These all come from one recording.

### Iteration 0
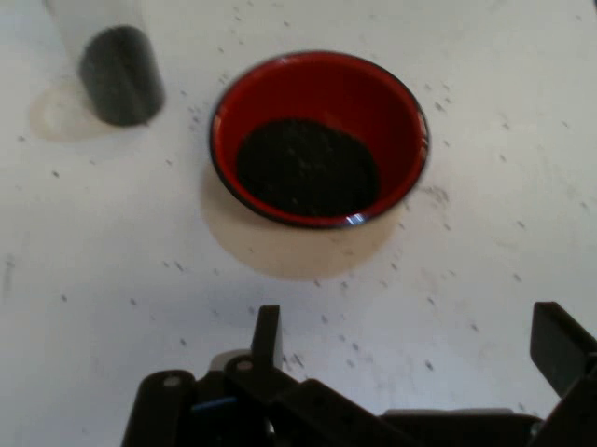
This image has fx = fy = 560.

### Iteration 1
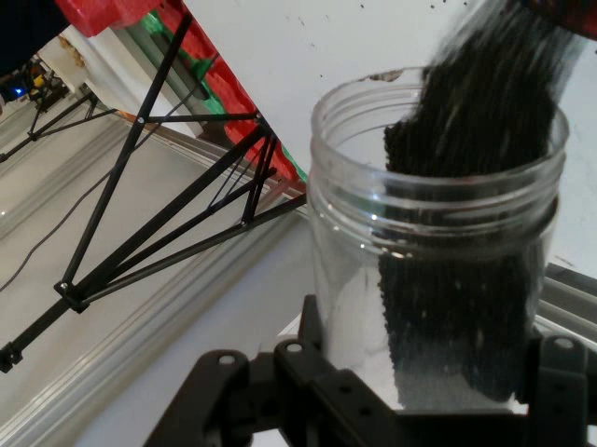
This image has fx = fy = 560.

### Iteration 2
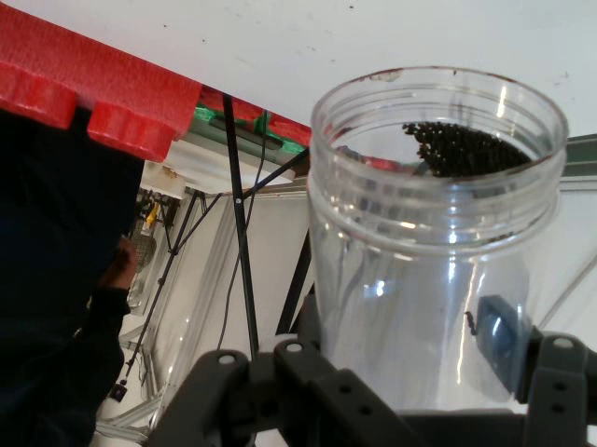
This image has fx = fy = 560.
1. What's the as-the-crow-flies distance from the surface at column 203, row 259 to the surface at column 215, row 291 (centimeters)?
roughly 34.8 cm
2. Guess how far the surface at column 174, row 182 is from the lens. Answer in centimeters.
roughly 217.9 cm
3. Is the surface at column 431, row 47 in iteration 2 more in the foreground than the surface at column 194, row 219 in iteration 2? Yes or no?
yes
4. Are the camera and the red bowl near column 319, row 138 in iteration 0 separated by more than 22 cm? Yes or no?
yes
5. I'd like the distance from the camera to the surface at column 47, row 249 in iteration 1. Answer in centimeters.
roughly 209.1 cm
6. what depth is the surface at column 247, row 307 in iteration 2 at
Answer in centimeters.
roughly 96.4 cm
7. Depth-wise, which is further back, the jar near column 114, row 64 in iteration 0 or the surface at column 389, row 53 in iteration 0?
the surface at column 389, row 53 in iteration 0
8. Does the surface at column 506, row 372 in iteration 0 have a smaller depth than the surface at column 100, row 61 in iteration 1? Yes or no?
yes
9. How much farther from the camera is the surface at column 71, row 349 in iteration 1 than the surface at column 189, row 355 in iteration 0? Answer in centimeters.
89.5 cm
